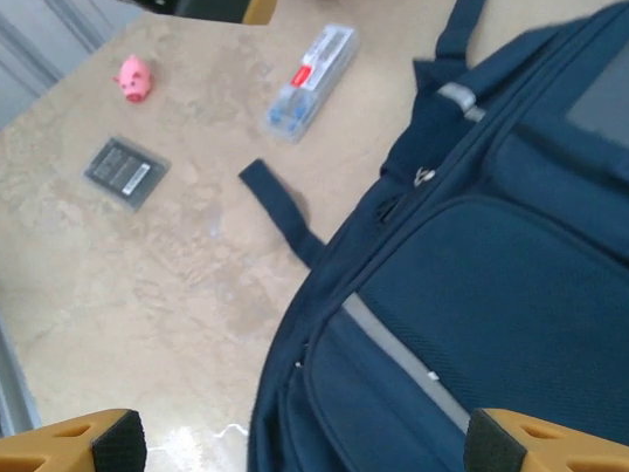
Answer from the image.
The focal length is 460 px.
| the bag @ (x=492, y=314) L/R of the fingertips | Right. |
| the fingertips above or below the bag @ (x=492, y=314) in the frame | Below. |
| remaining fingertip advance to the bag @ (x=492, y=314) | 0.13 meters. |
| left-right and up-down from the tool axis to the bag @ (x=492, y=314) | Right: 0.09 meters, down: 0.05 meters. |
